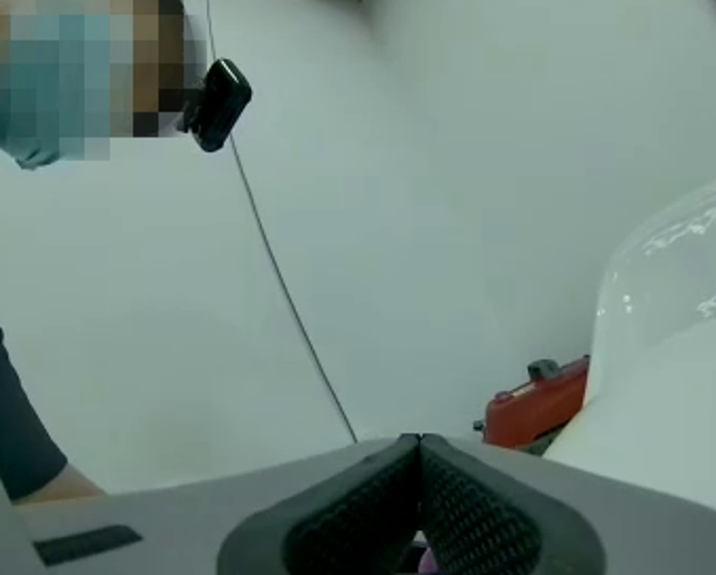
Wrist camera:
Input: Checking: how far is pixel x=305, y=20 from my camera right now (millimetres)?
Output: Estimated at 1237 mm.
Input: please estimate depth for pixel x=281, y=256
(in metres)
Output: That's 0.768 m.
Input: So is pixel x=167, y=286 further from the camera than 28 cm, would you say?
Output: yes
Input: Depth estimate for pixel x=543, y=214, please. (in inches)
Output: The depth is 31.6 in.
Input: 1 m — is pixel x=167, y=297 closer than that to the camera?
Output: yes
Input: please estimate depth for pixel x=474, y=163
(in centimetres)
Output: Estimated at 100.3 cm.
